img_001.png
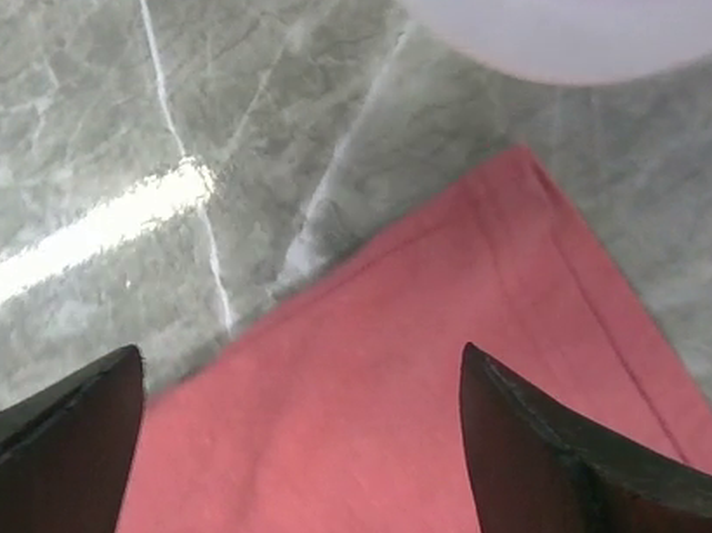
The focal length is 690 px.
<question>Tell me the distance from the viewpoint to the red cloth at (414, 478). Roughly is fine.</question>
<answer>23 centimeters</answer>
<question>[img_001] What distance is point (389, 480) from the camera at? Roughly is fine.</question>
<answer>23 centimeters</answer>
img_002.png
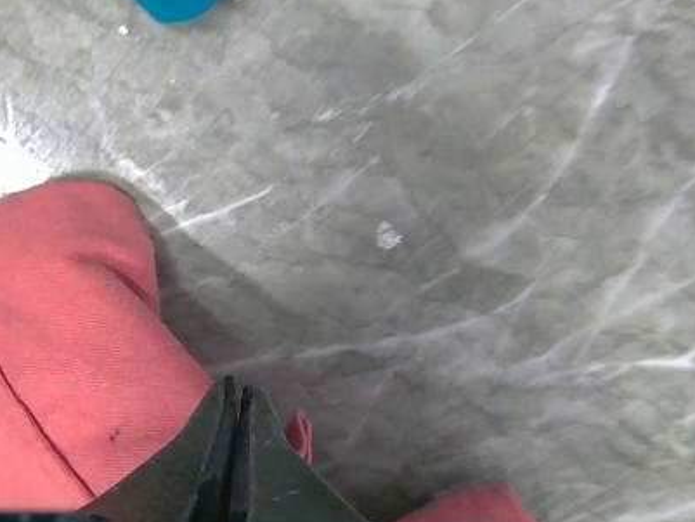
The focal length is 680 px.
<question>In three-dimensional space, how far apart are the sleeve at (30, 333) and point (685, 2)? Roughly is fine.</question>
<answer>18 centimeters</answer>
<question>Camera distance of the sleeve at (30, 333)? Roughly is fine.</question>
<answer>17 centimeters</answer>
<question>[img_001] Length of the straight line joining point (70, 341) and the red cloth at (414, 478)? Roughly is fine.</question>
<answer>12 centimeters</answer>
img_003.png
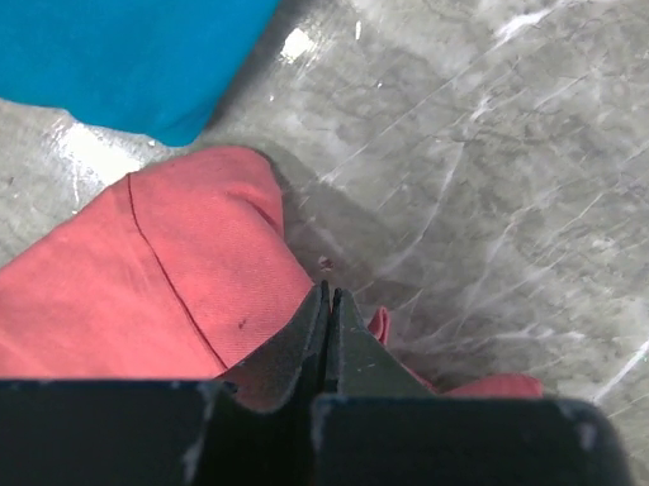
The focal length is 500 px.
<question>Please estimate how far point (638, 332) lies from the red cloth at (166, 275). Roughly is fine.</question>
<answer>21 centimeters</answer>
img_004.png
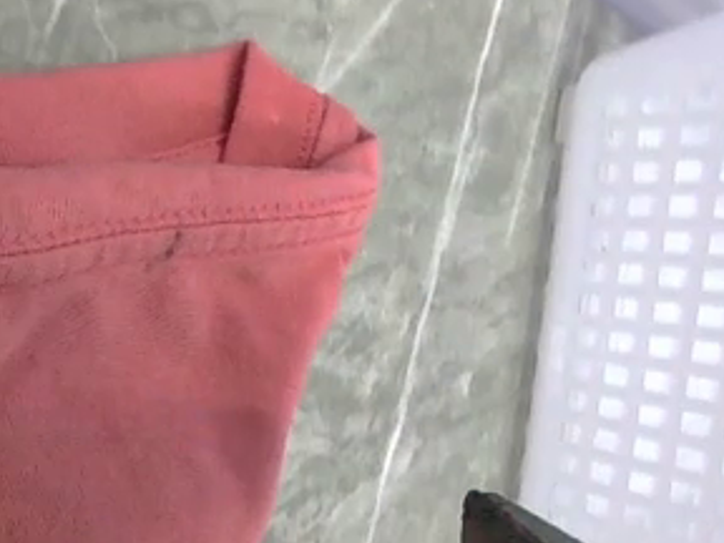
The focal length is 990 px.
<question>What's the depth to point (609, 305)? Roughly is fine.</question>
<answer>32 centimeters</answer>
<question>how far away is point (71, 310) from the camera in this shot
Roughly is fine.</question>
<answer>16 centimeters</answer>
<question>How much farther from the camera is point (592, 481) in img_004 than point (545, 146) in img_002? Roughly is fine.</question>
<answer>14 centimeters</answer>
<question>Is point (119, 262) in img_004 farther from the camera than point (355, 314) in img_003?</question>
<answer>yes</answer>
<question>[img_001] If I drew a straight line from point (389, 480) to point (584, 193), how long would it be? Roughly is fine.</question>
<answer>11 centimeters</answer>
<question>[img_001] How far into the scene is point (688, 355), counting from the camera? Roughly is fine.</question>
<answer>22 centimeters</answer>
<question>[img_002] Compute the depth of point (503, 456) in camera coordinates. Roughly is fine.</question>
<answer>21 centimeters</answer>
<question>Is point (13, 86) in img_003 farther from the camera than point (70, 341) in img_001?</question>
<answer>no</answer>
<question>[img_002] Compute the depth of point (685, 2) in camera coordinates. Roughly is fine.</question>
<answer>17 centimeters</answer>
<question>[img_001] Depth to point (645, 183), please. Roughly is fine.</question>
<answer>21 centimeters</answer>
